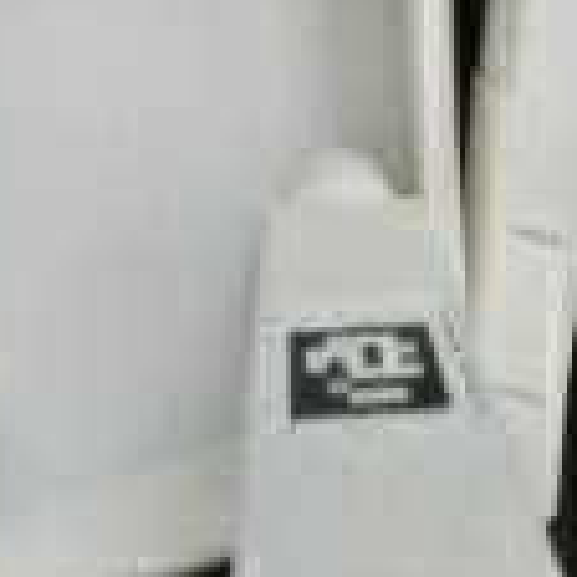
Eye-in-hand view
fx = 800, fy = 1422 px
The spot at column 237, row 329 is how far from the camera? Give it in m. Close to 0.195 m.
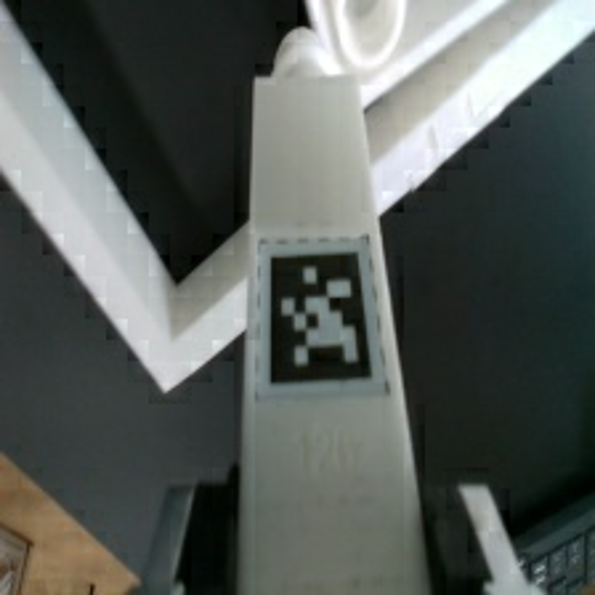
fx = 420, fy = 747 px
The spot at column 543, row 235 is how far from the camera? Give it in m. Close to 0.299 m.
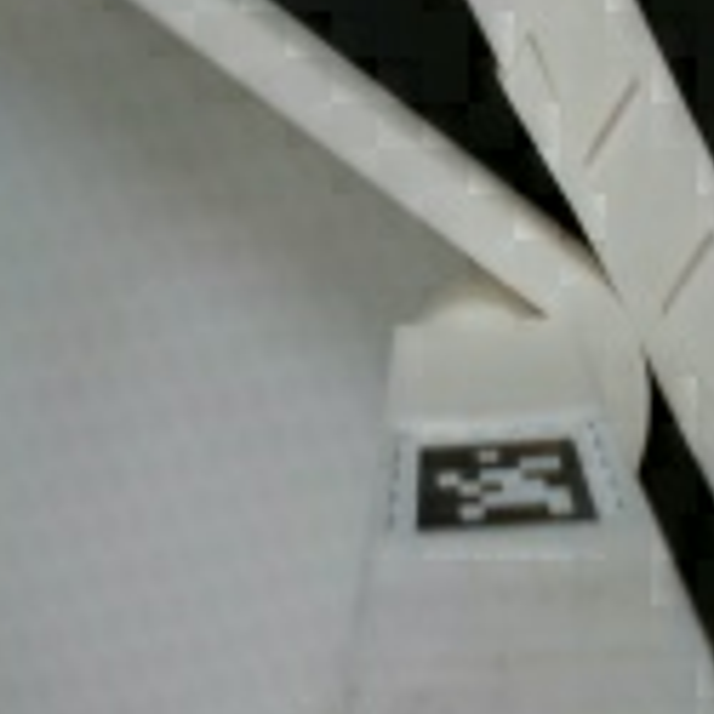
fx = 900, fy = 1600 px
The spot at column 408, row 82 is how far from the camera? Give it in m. Close to 0.177 m.
